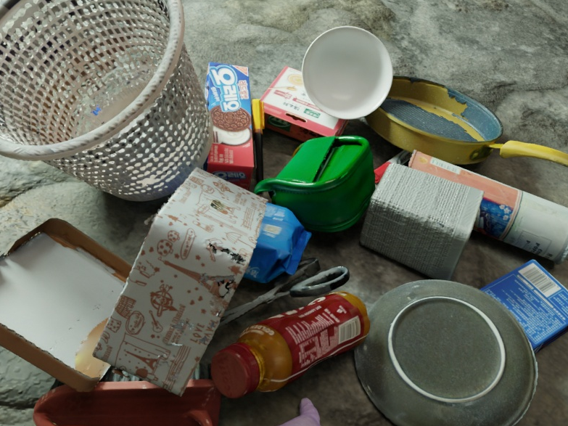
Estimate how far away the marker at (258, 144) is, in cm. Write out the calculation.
Opposite edges: (256, 98), (261, 180)
Physical size across the view ≈ 10.1 cm
Apparent size = √((261 − 256)² + (180 − 98)²) = 82 px
Focal length ≈ 670 px
Depth = focal length × physical size / apparent size = 670 × 10.1 / 82 = 82.5 cm
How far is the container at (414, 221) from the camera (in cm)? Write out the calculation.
Opposite edges: (369, 202), (469, 237)
Physical size across the view ≈ 12.1 cm
Apparent size = √((469 − 369)² + (237 − 202)²) = 106 px
Depth = focal length × physical size / apparent size = 670 × 12.1 / 106 = 76.5 cm
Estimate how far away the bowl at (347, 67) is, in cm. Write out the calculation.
Opposite edges: (347, 25), (347, 120)
Physical size across the view ≈ 12.4 cm
Apparent size = 120 − 25 = 95 px
Depth = focal length × physical size / apparent size = 670 × 12.4 / 95 = 87.5 cm
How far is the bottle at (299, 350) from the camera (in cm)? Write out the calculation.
Opposite edges: (215, 386), (363, 303)
Physical size across the view ≈ 15.1 cm
Apparent size = √((363 − 215)² + (386 − 303)²) = 170 px
Depth = focal length × physical size / apparent size = 670 × 15.1 / 170 = 59.5 cm
